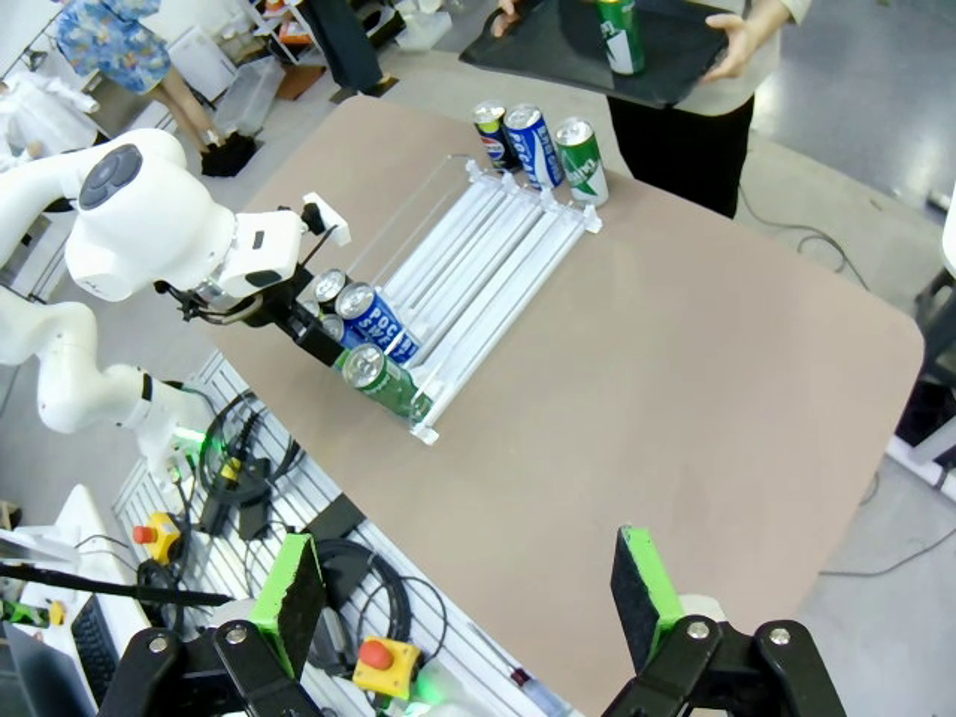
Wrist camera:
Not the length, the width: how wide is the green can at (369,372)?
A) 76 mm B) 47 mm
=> B) 47 mm
